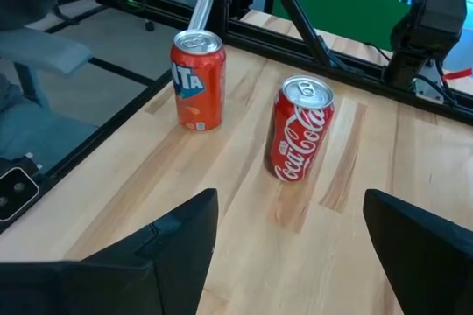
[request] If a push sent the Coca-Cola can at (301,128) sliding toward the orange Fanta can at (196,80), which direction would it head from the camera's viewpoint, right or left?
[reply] Left
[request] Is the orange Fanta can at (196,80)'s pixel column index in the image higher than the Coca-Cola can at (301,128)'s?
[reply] No
